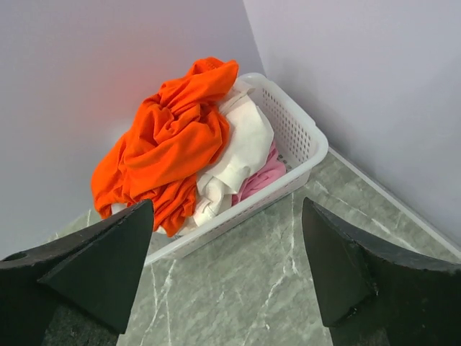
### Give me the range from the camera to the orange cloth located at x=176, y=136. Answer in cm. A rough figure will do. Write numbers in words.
thirty-six centimetres

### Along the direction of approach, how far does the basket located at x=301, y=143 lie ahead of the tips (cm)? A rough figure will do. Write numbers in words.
twenty-six centimetres

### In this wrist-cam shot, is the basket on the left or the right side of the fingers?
right

